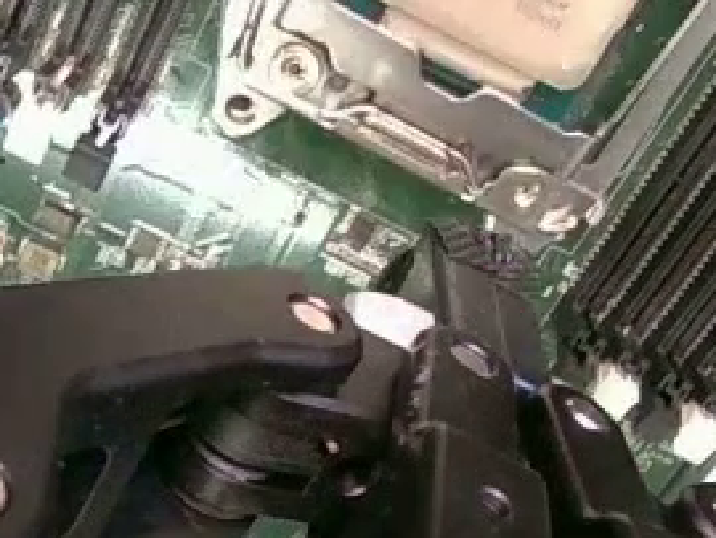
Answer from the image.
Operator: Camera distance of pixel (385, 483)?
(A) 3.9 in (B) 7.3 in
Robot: A
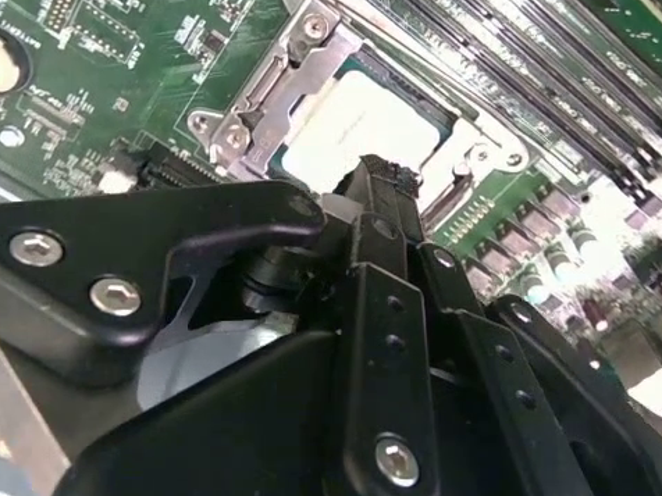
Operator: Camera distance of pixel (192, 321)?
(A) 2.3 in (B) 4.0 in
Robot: B
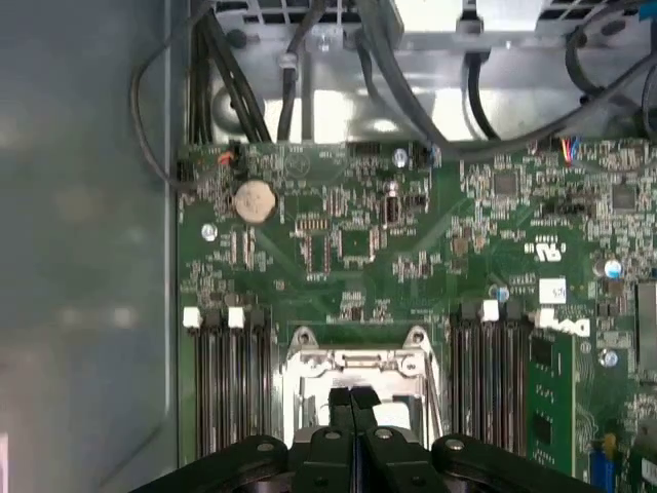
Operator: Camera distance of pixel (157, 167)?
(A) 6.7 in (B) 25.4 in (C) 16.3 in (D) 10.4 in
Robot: A
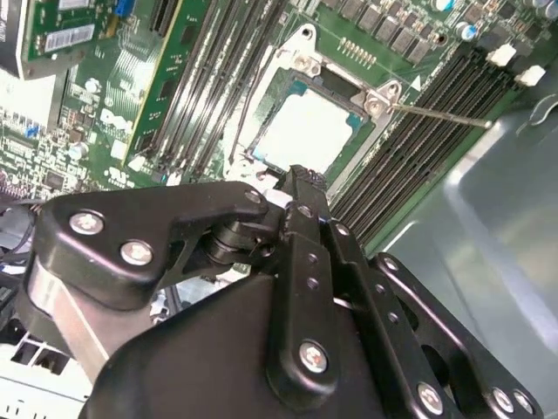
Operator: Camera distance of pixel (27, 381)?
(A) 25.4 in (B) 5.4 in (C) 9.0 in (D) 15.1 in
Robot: C
